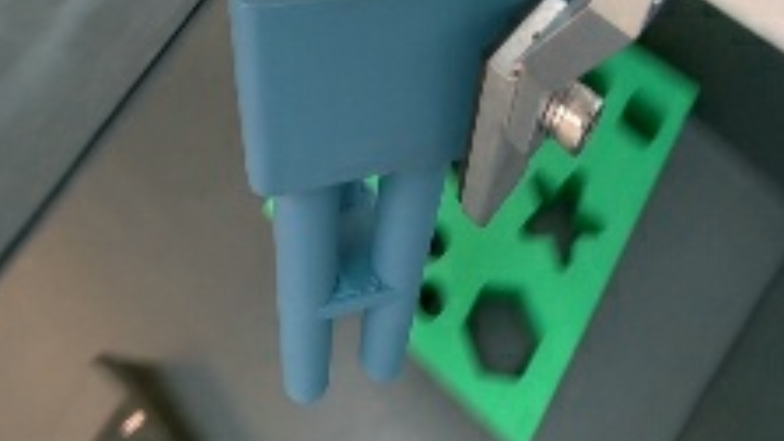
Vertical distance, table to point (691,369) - 0.0 cm
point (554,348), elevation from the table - 5.0 cm
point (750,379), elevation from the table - 1.9 cm
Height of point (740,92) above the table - 3.7 cm
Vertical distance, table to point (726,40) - 5.8 cm
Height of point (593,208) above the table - 4.9 cm
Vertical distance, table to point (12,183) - 2.7 cm
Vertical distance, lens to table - 44.4 cm
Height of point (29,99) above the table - 4.6 cm
